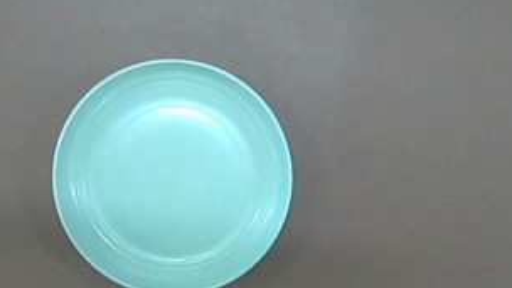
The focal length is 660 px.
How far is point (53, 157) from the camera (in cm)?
56.3
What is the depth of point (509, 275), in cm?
58.3
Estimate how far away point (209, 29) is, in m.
0.55
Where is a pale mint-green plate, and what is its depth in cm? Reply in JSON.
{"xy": [172, 157], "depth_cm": 55.7}
